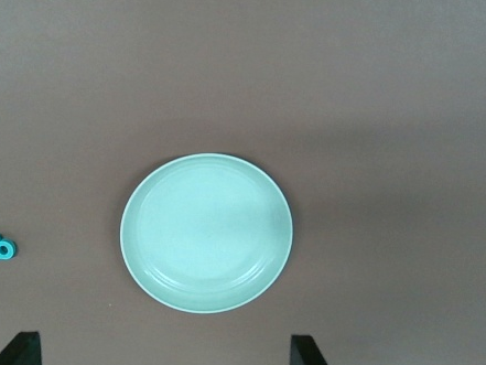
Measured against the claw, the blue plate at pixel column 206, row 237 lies right.
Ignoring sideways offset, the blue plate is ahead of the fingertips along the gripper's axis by 34.7 centimeters.
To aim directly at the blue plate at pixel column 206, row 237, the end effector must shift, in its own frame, down.
